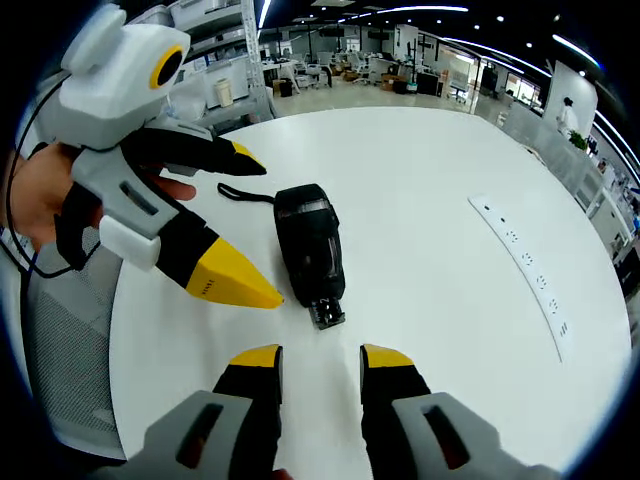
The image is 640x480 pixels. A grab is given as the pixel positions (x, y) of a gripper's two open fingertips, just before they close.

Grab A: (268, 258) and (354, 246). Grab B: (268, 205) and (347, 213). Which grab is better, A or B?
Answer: B

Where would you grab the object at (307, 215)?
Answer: [[267, 215], [359, 250]]

